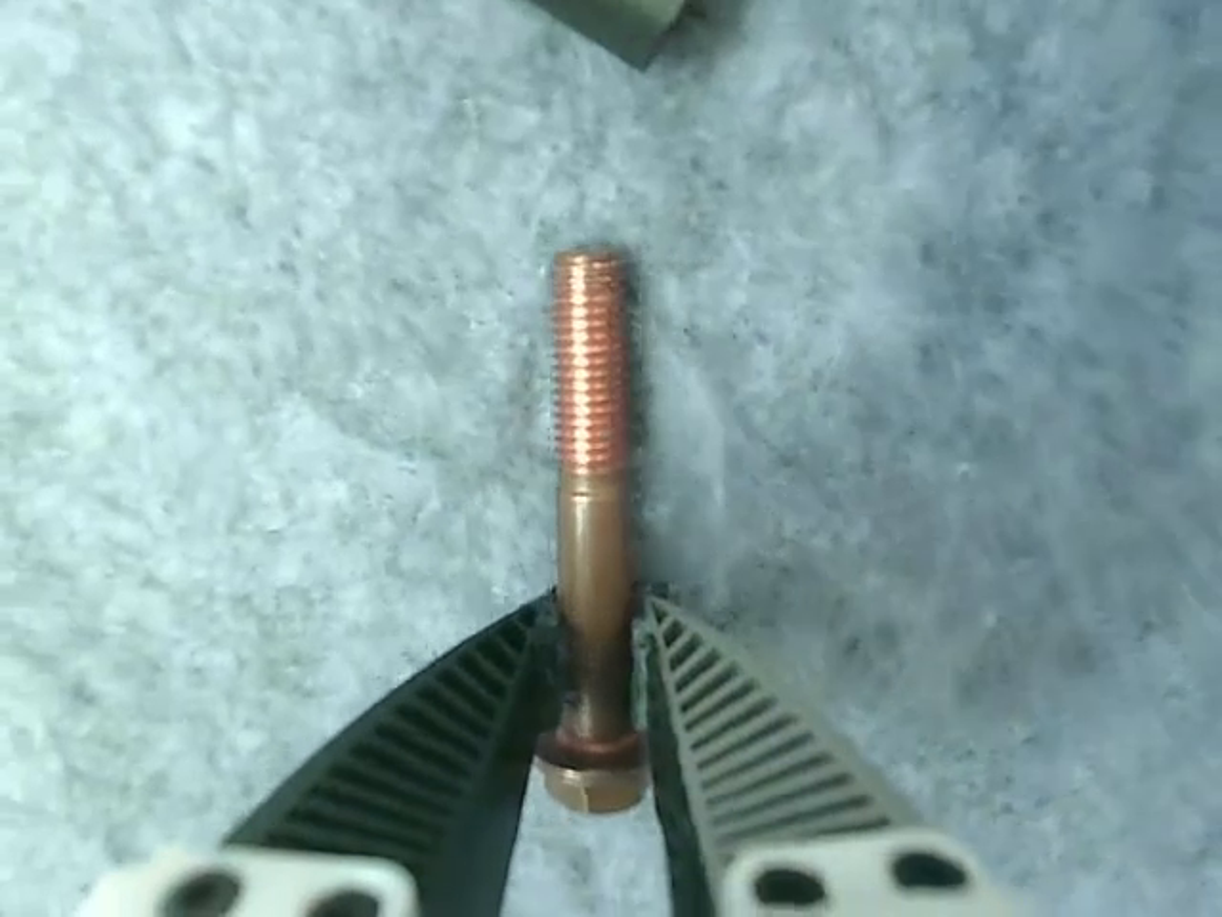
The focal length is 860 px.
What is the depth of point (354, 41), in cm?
9.6
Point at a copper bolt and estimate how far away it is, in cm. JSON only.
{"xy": [592, 755], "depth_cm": 11.9}
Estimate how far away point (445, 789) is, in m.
0.086
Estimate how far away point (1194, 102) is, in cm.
10.3
